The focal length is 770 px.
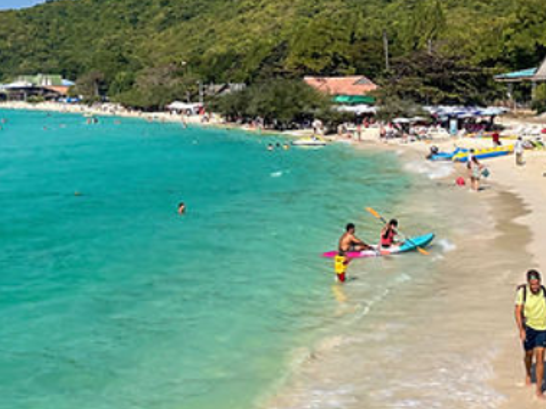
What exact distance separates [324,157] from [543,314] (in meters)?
40.5

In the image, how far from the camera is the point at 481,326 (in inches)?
558

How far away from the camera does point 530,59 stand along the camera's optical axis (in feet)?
258

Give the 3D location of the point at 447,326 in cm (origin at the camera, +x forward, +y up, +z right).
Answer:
(1427, -221, 314)

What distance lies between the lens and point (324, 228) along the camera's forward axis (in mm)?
25401

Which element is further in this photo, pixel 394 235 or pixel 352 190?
pixel 352 190

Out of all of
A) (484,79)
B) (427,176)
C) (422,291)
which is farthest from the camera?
(484,79)

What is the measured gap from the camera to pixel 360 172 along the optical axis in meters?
41.8

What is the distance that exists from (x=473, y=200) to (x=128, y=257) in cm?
1469

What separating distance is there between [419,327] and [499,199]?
17093mm

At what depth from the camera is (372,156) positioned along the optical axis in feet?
167

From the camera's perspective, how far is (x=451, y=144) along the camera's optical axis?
53.8 metres

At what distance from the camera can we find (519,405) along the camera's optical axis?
10652 mm

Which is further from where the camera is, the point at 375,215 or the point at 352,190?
the point at 352,190

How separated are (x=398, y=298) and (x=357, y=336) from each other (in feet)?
9.03

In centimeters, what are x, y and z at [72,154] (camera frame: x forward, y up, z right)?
(5953, 393, -1581)

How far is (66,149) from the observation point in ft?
215

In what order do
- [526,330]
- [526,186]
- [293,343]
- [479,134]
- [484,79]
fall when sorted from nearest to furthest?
[526,330]
[293,343]
[526,186]
[479,134]
[484,79]

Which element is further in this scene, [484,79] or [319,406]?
[484,79]

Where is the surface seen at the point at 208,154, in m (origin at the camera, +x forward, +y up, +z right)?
(55.86, 3.64, -4.77)

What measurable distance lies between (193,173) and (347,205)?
15.4m

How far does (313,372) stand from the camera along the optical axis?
1224 cm

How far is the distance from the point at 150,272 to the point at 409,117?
4938 cm
